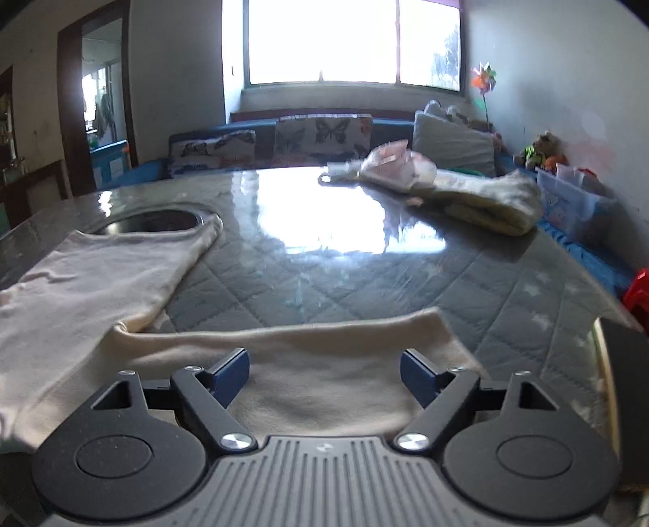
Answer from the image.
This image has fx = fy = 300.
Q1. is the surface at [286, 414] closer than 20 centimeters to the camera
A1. yes

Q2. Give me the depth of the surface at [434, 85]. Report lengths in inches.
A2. 91.1 inches

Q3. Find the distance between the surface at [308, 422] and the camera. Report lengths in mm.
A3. 130 millimeters

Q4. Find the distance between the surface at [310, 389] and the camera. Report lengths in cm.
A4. 15.4 centimeters

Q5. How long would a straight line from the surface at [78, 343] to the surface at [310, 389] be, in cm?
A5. 18.5 centimeters

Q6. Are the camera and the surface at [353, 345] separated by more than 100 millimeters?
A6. yes

